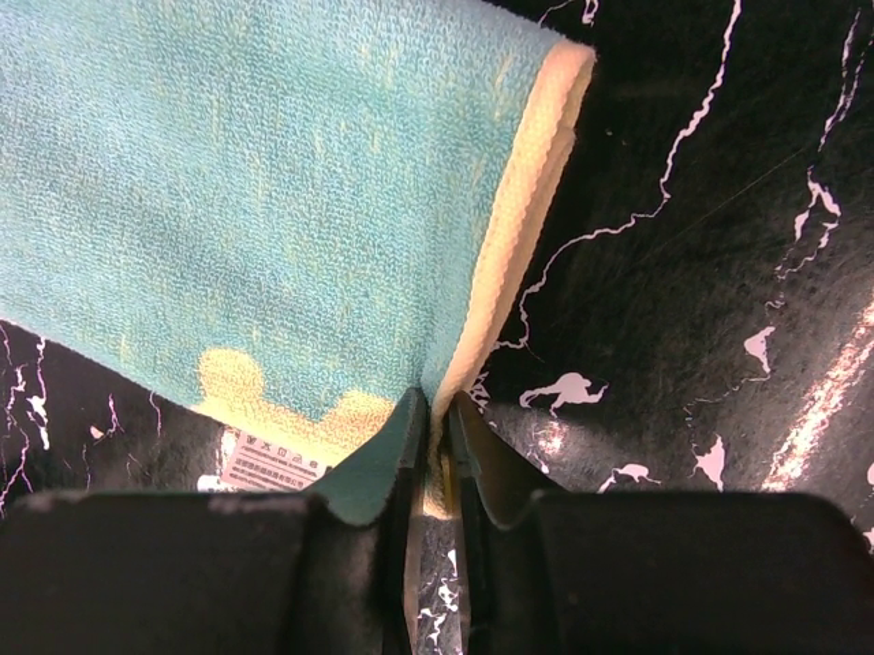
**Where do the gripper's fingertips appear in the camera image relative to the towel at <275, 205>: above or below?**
In the camera image, the gripper's fingertips are below the towel at <275, 205>.

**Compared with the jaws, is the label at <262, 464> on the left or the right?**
Looks like left.

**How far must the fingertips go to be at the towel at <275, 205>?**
Around 69 mm, I'd say.

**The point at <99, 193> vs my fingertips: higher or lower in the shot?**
The point at <99, 193> is higher in the shot.

